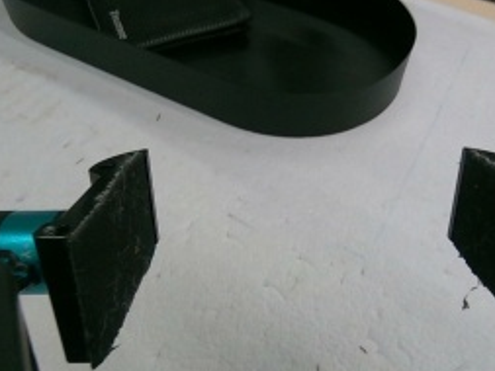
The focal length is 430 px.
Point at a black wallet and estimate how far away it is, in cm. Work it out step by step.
Position in the image: (159, 4)
Edges: (89, 6), (243, 6)
Size in pixels = 243 − 89 = 154 px
Real size ≈ 10.2 cm
Depth = focal length × real size / size in pixels = 430 × 10.2 / 154 = 28.5 cm
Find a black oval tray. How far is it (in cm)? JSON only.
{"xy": [300, 77], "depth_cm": 26.5}
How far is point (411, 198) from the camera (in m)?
0.212
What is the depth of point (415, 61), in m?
0.285
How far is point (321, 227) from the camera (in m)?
0.198
